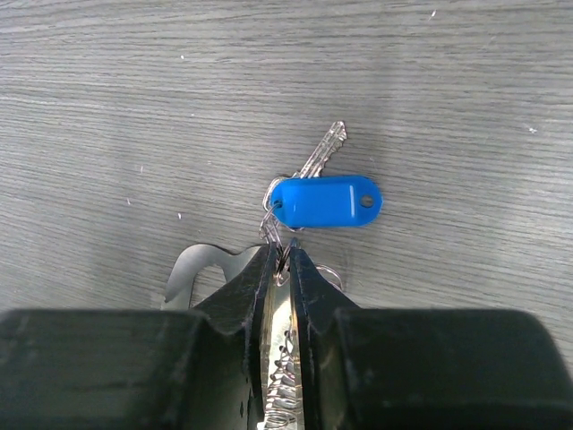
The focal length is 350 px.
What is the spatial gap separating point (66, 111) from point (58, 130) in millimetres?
14

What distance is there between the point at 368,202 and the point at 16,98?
211mm

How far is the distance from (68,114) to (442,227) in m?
0.201

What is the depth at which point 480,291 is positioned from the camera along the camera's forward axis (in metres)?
0.142

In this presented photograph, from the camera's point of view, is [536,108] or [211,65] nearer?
[536,108]

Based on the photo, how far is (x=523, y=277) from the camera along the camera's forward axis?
0.135 metres

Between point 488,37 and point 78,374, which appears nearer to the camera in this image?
point 78,374

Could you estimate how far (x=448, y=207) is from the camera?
0.137 meters

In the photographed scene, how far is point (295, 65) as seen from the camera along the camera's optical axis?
14.3cm

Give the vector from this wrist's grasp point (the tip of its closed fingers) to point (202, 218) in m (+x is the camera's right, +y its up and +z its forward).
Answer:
(-0.041, 0.016, 0.031)

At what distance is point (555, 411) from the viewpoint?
29mm

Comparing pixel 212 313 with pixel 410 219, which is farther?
pixel 410 219

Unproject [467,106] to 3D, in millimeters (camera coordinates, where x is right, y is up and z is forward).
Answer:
(65, 39, 125)

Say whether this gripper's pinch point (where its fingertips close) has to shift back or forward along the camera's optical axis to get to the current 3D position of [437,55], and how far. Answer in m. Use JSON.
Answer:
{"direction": "back", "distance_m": 0.025}

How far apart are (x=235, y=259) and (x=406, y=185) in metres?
0.090

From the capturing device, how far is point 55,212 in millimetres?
221

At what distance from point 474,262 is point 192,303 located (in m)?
0.147

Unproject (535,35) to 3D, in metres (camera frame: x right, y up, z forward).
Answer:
(0.081, 0.058, 0.113)

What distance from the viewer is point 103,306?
0.755ft

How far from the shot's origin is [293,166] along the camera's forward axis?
0.155m

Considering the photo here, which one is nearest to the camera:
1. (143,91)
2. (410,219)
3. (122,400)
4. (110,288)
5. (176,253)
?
(122,400)

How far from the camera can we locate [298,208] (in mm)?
150

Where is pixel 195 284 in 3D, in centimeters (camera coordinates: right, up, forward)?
(-5.1, -3.9, 19.5)

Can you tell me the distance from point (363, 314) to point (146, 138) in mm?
171

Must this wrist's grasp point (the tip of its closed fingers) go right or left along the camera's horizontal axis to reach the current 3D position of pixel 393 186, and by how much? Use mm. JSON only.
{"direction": "right", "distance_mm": 46}

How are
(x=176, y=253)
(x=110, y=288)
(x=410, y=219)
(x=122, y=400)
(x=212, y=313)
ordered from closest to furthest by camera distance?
(x=122, y=400) < (x=212, y=313) < (x=410, y=219) < (x=176, y=253) < (x=110, y=288)

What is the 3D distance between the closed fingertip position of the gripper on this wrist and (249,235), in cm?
3.0
